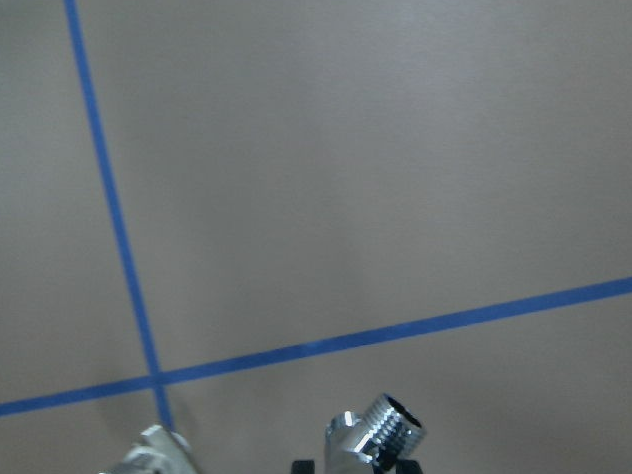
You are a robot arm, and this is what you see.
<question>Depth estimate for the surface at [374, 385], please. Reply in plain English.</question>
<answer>Measured from the camera, the surface at [374, 385] is 323 mm away.</answer>
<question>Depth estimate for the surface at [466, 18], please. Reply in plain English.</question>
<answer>Measured from the camera, the surface at [466, 18] is 316 mm away.</answer>
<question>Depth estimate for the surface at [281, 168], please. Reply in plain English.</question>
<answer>Measured from the camera, the surface at [281, 168] is 338 mm away.</answer>
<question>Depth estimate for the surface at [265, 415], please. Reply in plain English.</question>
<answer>Measured from the camera, the surface at [265, 415] is 337 mm away.</answer>
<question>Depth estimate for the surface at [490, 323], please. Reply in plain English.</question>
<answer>Measured from the camera, the surface at [490, 323] is 311 mm away.</answer>
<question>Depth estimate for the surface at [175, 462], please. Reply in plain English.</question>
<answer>Measured from the camera, the surface at [175, 462] is 298 mm away.</answer>
